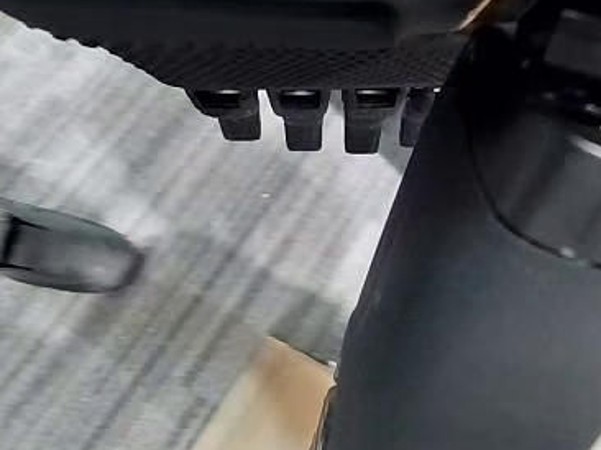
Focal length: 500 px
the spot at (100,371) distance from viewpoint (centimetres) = 51.0
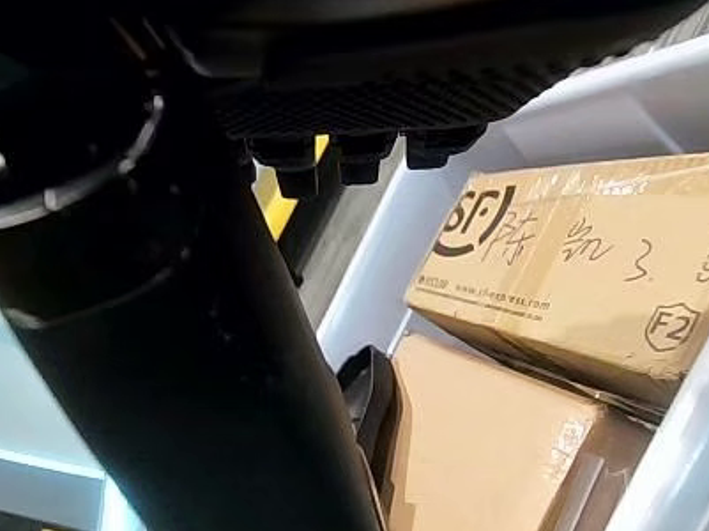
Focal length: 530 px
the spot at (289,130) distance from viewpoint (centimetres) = 7.0
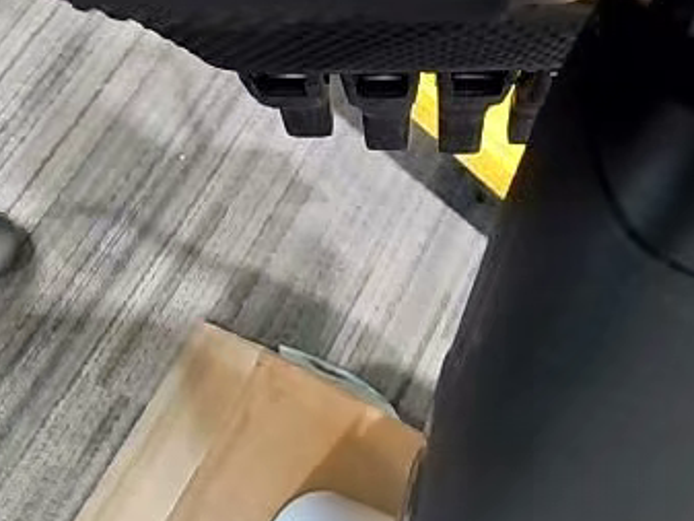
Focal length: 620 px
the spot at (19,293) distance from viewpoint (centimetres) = 56.7
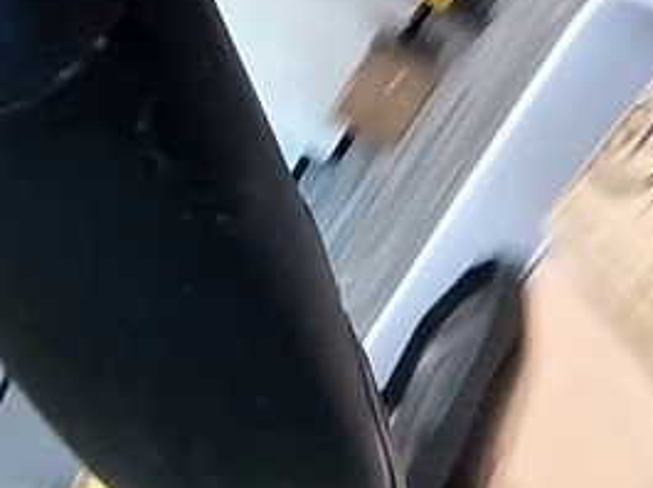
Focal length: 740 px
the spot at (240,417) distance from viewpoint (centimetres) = 7.3
